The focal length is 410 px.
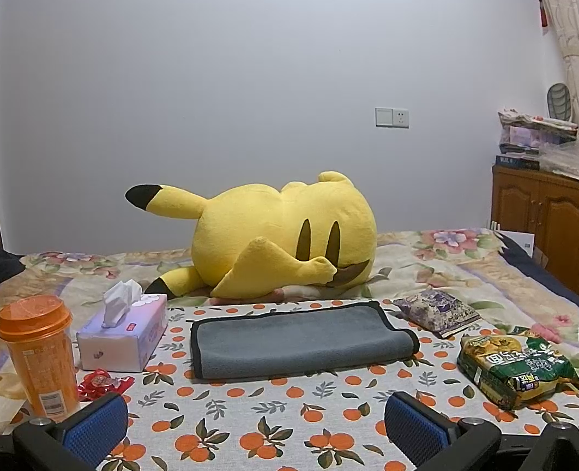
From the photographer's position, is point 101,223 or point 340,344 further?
point 101,223

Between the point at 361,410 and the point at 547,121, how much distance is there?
6.103ft

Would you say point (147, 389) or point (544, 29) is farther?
point (544, 29)

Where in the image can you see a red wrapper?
(100, 383)

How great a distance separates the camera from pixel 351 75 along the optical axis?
5.941ft

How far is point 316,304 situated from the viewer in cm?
72.0

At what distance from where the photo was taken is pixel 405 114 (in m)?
1.878

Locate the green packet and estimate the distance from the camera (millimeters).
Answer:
(517,367), 415 millimeters

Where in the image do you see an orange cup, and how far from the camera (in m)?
(40, 353), 0.329 m

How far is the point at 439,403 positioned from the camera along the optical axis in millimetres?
416

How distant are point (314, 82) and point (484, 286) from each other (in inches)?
50.98

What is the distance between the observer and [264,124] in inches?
71.14

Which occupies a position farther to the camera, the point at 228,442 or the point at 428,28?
the point at 428,28

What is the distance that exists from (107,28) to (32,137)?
633 millimetres

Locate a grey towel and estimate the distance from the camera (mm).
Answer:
(299,342), 542 mm

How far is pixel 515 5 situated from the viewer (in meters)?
1.806

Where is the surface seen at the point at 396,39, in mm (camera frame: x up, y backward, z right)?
(983, -1801, 532)

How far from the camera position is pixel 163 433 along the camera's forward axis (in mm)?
362

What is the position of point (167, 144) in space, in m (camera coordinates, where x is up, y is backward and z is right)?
(0.427, -1.762, -0.544)

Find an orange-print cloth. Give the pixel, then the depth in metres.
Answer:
[255,448], 0.347 metres

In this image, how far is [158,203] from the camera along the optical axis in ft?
2.558

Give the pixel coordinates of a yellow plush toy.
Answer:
(283, 241)

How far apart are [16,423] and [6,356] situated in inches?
8.36
